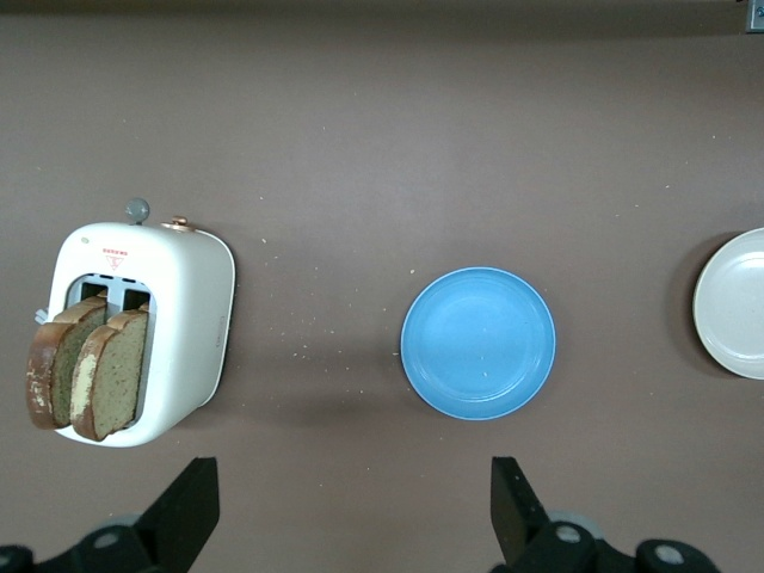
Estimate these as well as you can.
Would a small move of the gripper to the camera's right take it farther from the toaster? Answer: yes
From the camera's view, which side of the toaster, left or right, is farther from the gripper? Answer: left
